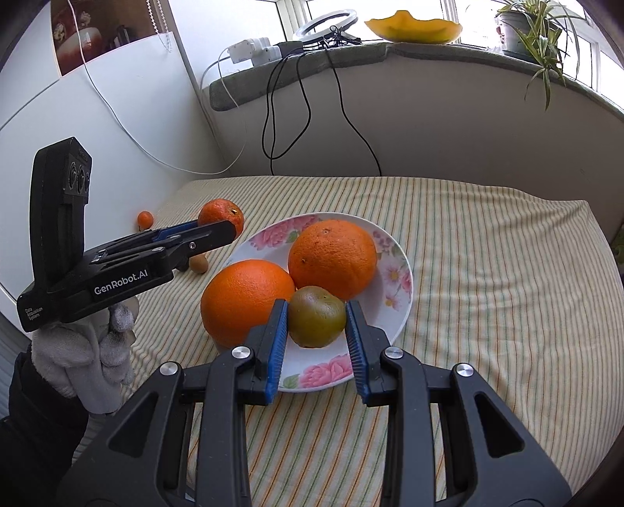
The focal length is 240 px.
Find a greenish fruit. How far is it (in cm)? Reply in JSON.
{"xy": [317, 316], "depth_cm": 11.0}
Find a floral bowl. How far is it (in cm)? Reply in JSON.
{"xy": [308, 370], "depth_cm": 15.2}
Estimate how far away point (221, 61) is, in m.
0.46
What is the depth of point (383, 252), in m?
0.21
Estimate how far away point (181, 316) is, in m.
0.24
